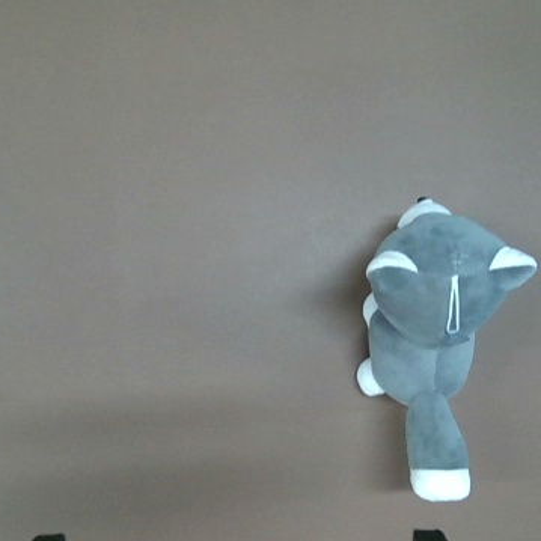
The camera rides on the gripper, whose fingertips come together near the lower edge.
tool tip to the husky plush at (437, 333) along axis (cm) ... 33.2
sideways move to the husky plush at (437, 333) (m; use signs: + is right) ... 0.148
